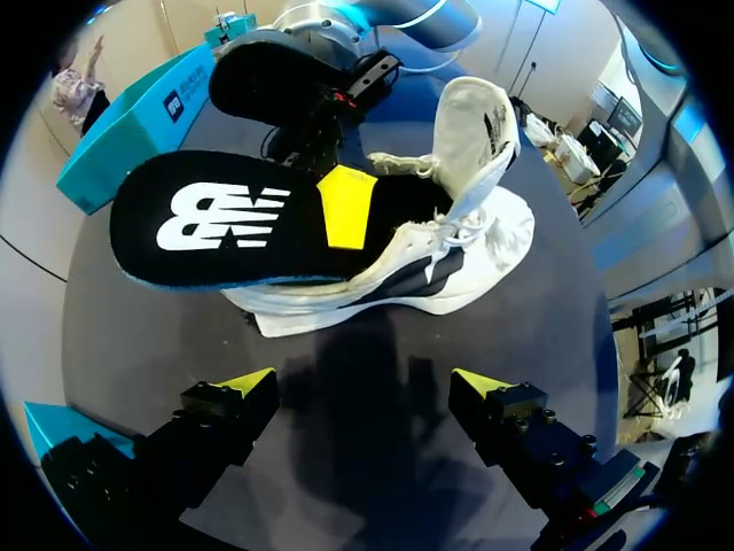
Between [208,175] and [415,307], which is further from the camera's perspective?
[415,307]

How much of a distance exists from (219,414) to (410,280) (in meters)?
0.133

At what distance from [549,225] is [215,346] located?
42.5 centimetres

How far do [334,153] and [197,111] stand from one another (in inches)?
19.10

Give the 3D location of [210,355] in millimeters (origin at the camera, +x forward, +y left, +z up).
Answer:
(190, 148, -71)

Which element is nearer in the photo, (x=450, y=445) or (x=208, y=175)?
(x=208, y=175)

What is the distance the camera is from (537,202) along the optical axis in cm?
26.8

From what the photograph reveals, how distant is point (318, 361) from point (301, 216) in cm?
13.4

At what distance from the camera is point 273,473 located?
15.7 cm

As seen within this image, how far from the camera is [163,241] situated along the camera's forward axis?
0.061 meters

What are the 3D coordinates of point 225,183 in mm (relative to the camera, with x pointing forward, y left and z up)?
(77, 54, 38)

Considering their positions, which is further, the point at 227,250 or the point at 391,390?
the point at 391,390

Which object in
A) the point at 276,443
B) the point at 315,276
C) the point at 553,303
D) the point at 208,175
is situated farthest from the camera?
the point at 553,303

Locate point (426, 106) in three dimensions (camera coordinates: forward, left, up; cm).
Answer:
(32.8, -10.5, 30.0)

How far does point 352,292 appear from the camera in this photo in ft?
0.438

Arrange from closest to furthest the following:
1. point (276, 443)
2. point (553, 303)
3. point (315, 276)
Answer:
point (315, 276) < point (276, 443) < point (553, 303)

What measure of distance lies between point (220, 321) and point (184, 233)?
16.4cm

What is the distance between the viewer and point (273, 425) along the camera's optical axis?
0.572 feet

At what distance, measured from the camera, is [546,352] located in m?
0.202

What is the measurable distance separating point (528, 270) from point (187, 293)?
0.377 m

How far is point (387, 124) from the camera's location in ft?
0.984

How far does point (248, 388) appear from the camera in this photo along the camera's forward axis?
7.4cm

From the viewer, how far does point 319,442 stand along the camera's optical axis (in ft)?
0.564
